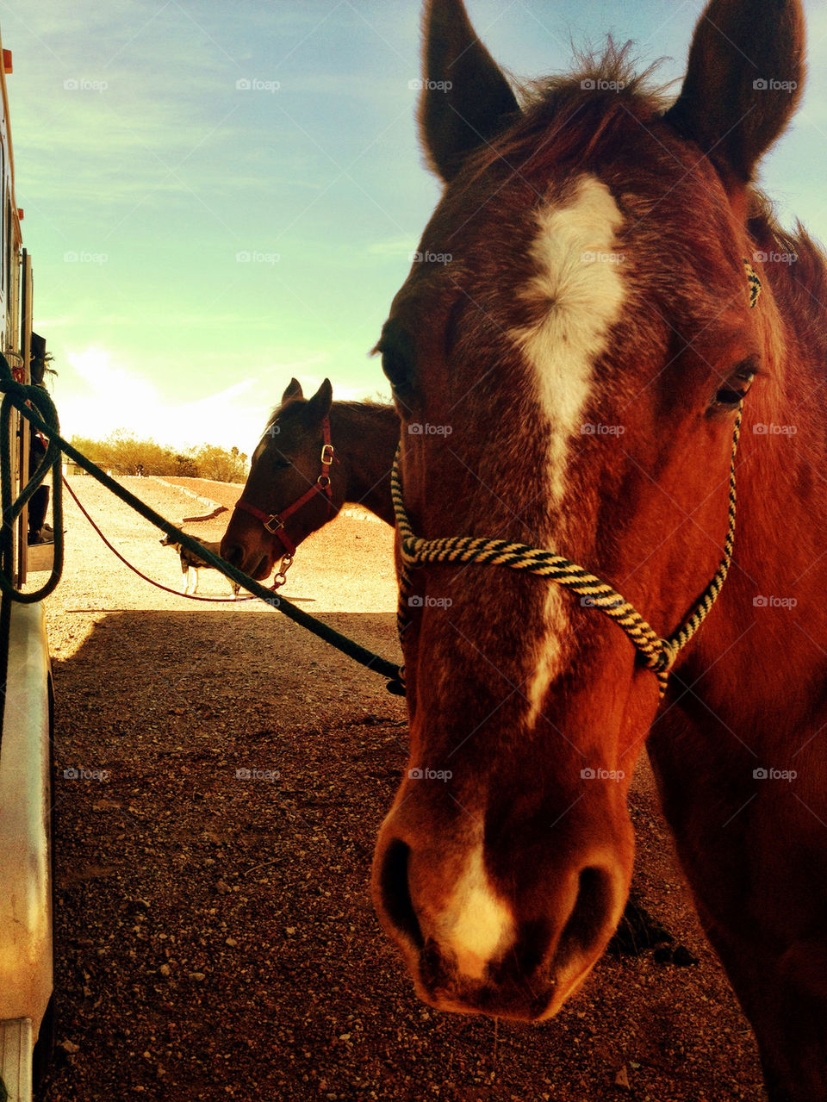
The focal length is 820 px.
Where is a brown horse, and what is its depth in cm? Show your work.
Position in the image: (303, 470)
Edges: (228, 560), (378, 403)
Apparent size = √((378 − 228)² + (560 − 403)²) = 217 px
Real size ≈ 69.3 cm
Depth = focal length × real size / apparent size = 820 × 69.3 / 217 = 261.9 cm
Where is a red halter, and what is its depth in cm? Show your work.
Position in the image: (296, 505)
Edges: (270, 532), (329, 419)
Apparent size = √((329 − 270)² + (532 − 419)²) = 127 px
Real size ≈ 40.5 cm
Depth = focal length × real size / apparent size = 820 × 40.5 / 127 = 261.5 cm
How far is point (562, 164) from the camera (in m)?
0.827
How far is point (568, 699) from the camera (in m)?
0.712
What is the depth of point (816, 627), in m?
0.917
